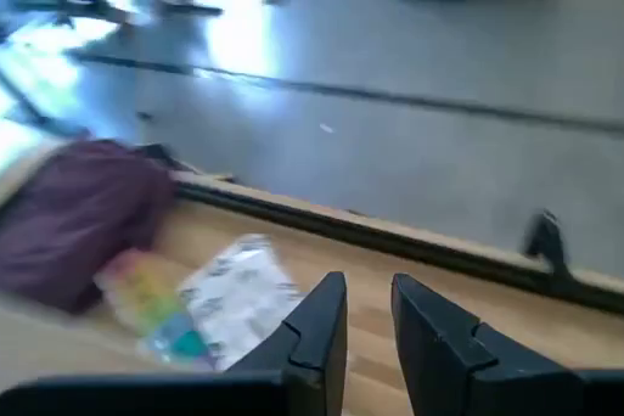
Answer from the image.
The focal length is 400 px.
Q1. Should an alarm that triggers when the white printed packet @ (239, 298) is left of the gripper in the camera view stay silent?
A1. No.

Q2. If I flick the rainbow pill organizer @ (158, 309) sideways toward whichever left-or-right border of the image is closest, does it go right or left?
A2. Left.

